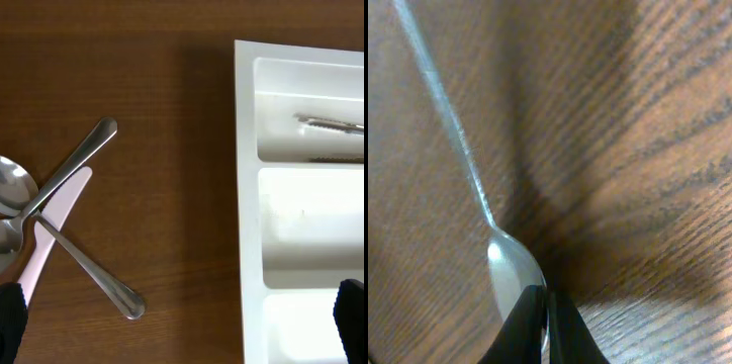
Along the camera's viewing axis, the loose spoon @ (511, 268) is eleven centimetres out.
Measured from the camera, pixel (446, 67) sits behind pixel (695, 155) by three centimetres.
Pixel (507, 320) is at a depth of seven centimetres.
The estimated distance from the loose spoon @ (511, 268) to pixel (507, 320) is three centimetres.
